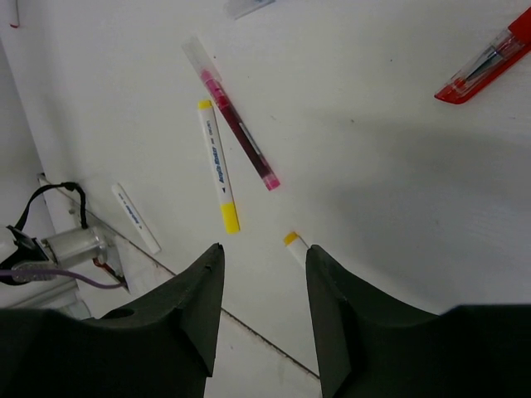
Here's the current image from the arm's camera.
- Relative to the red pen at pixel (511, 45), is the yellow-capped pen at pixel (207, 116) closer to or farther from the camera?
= farther
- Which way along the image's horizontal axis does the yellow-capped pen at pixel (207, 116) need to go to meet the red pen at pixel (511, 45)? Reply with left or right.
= right
